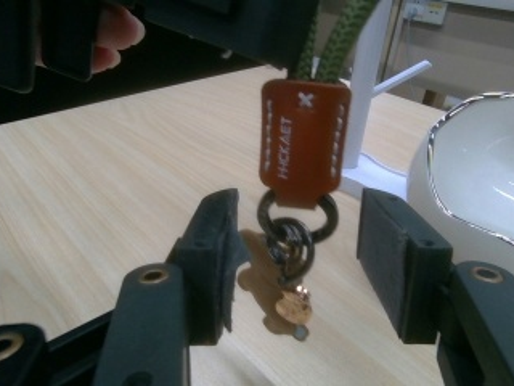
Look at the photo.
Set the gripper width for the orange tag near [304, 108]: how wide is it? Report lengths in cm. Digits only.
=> 2.2
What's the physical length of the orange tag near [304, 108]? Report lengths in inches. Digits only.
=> 1.4
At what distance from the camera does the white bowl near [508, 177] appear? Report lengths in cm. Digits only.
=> 24.0
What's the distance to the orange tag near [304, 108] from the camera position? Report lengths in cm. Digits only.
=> 9.0
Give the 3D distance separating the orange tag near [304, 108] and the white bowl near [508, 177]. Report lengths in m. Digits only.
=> 0.217
